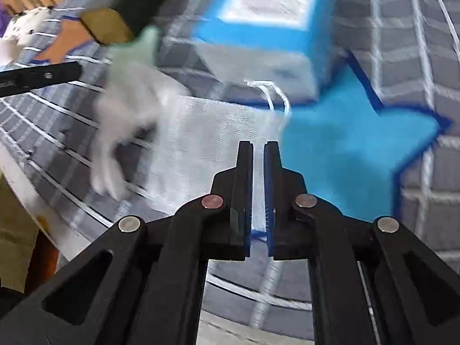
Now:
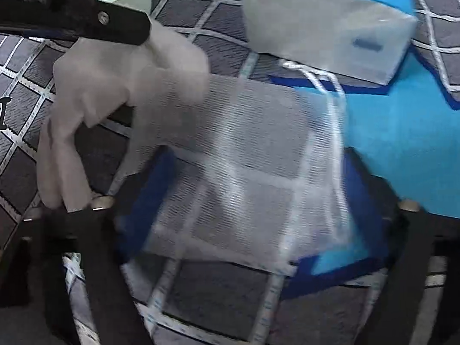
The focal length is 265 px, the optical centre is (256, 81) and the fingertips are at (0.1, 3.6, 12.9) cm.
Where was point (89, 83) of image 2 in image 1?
[118, 114]
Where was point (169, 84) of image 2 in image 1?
[164, 113]
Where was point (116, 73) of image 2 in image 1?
[133, 107]
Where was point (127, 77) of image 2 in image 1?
[140, 110]
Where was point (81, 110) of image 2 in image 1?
[115, 133]
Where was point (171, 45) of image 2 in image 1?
[163, 85]
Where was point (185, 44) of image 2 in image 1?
[173, 84]
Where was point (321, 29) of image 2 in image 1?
[253, 67]
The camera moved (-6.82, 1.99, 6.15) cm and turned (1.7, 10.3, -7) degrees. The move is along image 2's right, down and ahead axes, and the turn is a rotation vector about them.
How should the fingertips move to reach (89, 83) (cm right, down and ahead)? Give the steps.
Match in image 1: (118, 114)
Lens distortion: noticeable, but triangulation still works here
Without the rotation = (118, 114) rotated by (-1.7, -10.3, 7) degrees = (46, 104)
Disparity in x = 46 − 89 = -43 px
Pixels from centre = 46 − 256 = -210 px
Depth = (focal length × move right − pixels from centre × move ahead) / disparity = (265 × (-6.82) − (-210) × 6.15) / (-43) = (-1807.3 − (-1291.5)) / (-43) = -515.8 / (-43) = 12.0 cm
Right of the camera ≈ -8.8 cm
Down from the camera ≈ 0.1 cm
Offset = (right, down, depth) − fingertips = (-8.8, 0.1, 12.0) − (0.1, 3.6, 12.9) = (-8.9, -3.5, -0.9) cm
Would the fingertips close on that exact spot? no
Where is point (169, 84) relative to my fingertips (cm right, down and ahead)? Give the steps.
Match in image 1: (164, 113)
Lens distortion: small
Without the rotation = (164, 113) rotated by (-1.7, -10.3, 7) degrees = (102, 109)
Disparity in x = 102 − 169 = -67 px
Pixels from centre = 102 − 256 = -154 px
Depth = (focal length × move right − pixels from centre × move ahead) / disparity = (265 × (-6.82) − (-154) × 6.15) / (-67) = (-1807.3 − (-947.1)) / (-67) = -860.2 / (-67) = 12.8 cm
Right of the camera ≈ -4.4 cm
Down from the camera ≈ 0.2 cm
Offset = (right, down, depth) − fingertips = (-4.4, 0.2, 12.8) − (0.1, 3.6, 12.9) = (-4.5, -3.4, -0.1) cm
Would the fingertips close on that exact spot? no
